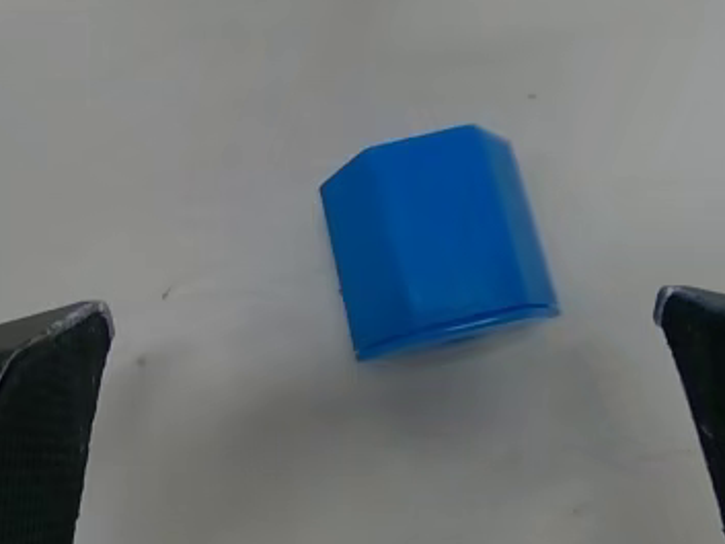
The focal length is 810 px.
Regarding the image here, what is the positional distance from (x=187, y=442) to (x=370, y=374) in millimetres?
30

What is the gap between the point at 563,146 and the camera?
14.3 centimetres

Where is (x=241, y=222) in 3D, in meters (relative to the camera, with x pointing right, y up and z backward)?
(-0.021, 0.008, -0.137)

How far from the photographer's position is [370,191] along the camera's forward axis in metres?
0.120

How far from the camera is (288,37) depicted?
0.480 ft

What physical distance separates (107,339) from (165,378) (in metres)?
0.027

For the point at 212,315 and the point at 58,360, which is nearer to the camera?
the point at 58,360

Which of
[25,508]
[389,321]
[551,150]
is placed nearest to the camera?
[25,508]

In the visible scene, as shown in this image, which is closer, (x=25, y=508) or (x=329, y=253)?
(x=25, y=508)

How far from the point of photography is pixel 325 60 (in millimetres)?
146

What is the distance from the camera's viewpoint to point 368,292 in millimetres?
122

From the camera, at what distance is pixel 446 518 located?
0.120m

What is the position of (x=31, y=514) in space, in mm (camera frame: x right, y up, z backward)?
(-31, -23, -74)

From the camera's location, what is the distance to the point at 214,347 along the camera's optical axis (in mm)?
129

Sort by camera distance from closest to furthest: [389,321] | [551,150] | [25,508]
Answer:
[25,508] < [389,321] < [551,150]

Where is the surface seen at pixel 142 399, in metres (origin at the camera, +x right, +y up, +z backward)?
(-0.035, -0.020, -0.124)

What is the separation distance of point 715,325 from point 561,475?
3.8 cm

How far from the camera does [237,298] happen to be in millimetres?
132

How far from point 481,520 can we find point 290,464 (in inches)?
1.16

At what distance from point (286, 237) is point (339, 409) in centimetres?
3.1

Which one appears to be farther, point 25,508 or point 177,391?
point 177,391

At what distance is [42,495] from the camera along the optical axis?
0.077 metres

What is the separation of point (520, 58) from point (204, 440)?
8.8cm
